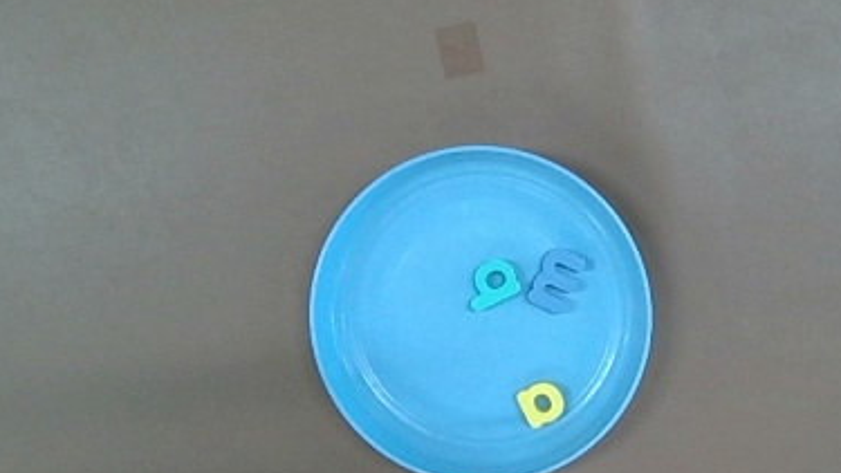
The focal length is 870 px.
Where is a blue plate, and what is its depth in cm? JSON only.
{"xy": [427, 371], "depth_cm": 52.6}
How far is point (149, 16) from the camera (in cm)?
50.8
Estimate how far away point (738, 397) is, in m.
0.53
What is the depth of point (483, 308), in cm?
51.5
